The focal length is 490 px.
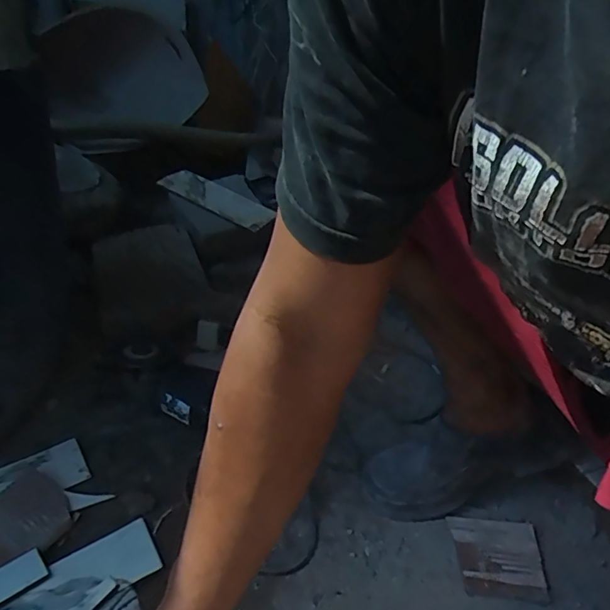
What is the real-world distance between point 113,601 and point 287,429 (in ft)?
1.036

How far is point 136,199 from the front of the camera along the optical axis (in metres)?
1.366

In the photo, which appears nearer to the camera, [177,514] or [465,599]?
[465,599]

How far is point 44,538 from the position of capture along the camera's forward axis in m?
0.618

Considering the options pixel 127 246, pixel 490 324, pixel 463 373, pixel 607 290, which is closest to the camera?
pixel 607 290

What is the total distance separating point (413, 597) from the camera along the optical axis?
555 millimetres

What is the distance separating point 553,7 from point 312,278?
171 millimetres

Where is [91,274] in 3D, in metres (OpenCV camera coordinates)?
(-0.378, -0.054, 0.875)

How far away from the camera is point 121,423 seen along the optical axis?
31.21 inches

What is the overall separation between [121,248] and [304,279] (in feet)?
2.725

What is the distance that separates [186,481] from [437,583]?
34.2 centimetres

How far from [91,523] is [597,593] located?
603 mm

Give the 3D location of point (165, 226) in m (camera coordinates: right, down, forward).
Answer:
(-0.318, -0.179, 1.123)

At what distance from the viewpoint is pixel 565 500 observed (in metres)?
0.624

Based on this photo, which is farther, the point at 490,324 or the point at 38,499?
the point at 38,499

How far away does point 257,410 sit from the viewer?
33.4 cm

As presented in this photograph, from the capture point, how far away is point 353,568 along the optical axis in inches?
23.05

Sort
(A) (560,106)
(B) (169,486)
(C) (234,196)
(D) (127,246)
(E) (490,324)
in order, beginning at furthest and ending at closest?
(C) (234,196), (D) (127,246), (B) (169,486), (E) (490,324), (A) (560,106)

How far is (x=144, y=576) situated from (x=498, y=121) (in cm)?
61.0

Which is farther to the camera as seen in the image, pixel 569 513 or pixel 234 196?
pixel 234 196

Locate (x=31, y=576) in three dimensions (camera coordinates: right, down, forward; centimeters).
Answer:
(-31.7, 31.4, 57.1)

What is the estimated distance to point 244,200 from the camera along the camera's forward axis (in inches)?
46.00

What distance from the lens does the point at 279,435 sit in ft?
1.112
